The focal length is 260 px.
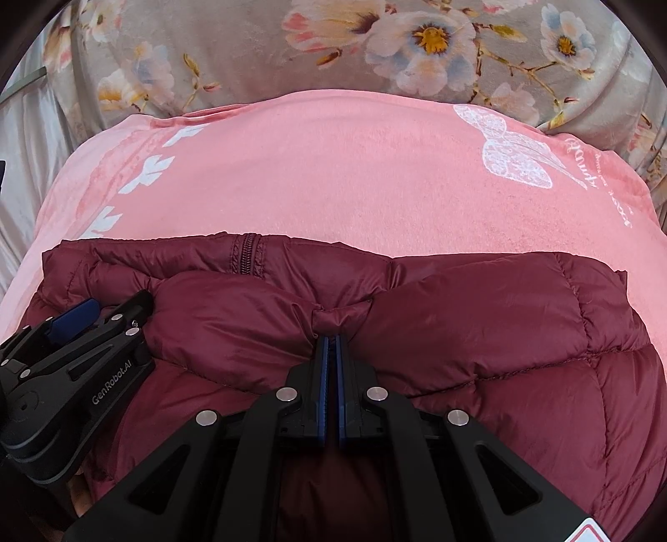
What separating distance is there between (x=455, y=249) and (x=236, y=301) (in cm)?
15.0

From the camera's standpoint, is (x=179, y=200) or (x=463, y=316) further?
(x=179, y=200)

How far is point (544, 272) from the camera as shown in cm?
9.9

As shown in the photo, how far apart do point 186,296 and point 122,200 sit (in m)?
0.344

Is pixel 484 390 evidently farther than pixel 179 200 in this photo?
No

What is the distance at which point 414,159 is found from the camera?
261mm

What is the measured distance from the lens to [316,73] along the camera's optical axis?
0.378 metres

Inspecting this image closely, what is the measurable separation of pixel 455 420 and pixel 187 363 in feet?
0.358

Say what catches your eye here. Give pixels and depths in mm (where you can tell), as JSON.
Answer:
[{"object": "pink blanket", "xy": [334, 175], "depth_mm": 251}, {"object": "white butterfly", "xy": [513, 154], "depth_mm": 278}, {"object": "grey floral bedsheet", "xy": [250, 54]}]

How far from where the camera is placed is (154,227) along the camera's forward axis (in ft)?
0.780

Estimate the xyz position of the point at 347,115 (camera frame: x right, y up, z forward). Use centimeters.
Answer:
(1.9, 24.5, 33.1)

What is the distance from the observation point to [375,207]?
0.214 meters

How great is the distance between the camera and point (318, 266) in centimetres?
12.6

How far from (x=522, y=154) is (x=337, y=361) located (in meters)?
0.401

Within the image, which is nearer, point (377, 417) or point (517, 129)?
point (377, 417)

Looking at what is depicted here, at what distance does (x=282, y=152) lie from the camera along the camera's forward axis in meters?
0.294

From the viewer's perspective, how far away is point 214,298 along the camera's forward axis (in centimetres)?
11.2

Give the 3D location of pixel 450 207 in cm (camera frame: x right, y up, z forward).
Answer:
(10.2, 6.4, 20.7)
